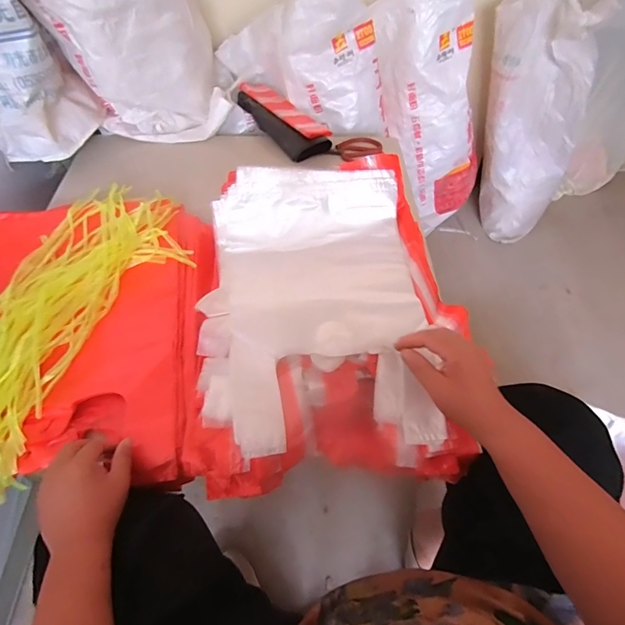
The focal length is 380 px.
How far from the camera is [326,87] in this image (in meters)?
0.972

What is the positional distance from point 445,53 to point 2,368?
119.1cm

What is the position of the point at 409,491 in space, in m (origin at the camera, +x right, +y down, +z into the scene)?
(0.210, 0.388, 0.820)

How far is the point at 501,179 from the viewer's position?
1260 mm

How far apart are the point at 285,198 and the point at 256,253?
9.8 centimetres

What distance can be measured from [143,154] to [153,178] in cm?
6.6

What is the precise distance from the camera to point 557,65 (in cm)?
102.3

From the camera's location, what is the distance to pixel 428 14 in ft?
3.088

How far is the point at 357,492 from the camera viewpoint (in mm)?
872

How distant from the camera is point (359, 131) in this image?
1.028 meters

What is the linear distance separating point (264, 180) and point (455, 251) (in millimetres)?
956

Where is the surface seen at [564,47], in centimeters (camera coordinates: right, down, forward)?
(65.6, -69.0, 98.4)

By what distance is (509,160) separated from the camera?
121.9cm

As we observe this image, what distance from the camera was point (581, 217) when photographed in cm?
137.9

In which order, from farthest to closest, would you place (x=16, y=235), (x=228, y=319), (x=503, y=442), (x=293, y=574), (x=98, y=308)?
(x=293, y=574)
(x=16, y=235)
(x=98, y=308)
(x=228, y=319)
(x=503, y=442)

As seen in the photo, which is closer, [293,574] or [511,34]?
[293,574]

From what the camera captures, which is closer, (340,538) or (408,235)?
(408,235)

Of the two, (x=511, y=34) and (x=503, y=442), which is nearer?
(x=503, y=442)

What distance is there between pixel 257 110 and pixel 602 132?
1348mm

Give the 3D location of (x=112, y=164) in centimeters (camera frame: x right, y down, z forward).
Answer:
(-47.7, -35.4, 90.3)

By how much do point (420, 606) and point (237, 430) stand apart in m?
0.273

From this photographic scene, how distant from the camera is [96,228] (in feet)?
2.298

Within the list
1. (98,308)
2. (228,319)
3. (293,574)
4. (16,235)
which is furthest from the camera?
(293,574)
